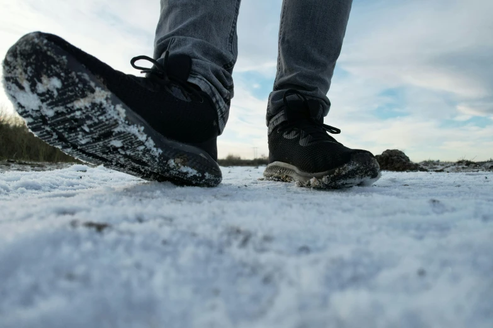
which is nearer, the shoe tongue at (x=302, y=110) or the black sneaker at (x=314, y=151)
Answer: The black sneaker.
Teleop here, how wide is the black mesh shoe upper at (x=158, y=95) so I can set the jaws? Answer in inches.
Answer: 4.0in.
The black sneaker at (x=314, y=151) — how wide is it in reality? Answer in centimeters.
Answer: 10.7cm.
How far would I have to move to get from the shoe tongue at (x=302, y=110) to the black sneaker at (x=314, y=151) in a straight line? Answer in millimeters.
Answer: 131mm.
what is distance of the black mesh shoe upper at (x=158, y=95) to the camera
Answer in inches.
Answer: 20.5in.
